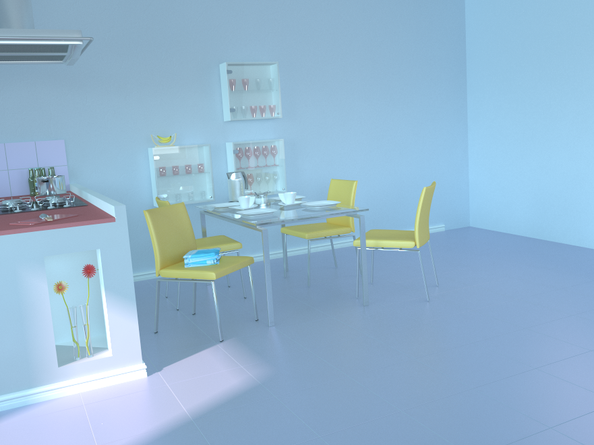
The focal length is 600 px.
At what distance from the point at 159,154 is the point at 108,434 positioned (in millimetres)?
2624

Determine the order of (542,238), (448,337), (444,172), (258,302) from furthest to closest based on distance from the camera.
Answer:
(444,172), (542,238), (258,302), (448,337)

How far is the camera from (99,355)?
8.92 feet

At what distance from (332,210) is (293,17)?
2.18m

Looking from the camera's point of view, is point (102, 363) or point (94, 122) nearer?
point (102, 363)

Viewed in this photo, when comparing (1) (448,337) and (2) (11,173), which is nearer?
(1) (448,337)

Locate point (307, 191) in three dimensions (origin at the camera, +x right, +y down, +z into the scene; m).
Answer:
(0.09, -0.28, 5.26)

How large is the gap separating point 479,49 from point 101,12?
135 inches

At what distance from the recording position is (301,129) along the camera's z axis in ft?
17.0

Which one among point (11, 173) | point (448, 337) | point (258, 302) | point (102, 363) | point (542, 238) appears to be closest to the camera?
point (102, 363)

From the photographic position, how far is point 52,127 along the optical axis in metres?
4.30

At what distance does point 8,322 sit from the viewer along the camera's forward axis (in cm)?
250

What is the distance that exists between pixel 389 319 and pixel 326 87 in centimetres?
257

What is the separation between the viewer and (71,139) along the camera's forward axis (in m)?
4.37

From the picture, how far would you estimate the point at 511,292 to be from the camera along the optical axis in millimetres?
3716

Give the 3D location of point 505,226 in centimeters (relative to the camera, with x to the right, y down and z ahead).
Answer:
(197, 4, 564)

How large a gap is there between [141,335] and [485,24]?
13.9ft

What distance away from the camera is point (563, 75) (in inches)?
189

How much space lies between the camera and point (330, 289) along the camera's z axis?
13.3ft

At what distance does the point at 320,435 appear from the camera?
2134mm

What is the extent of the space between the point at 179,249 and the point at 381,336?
126 centimetres

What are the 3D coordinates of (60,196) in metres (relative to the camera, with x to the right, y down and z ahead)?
(-1.55, -0.17, 3.94)

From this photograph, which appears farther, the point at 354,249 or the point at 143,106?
the point at 354,249
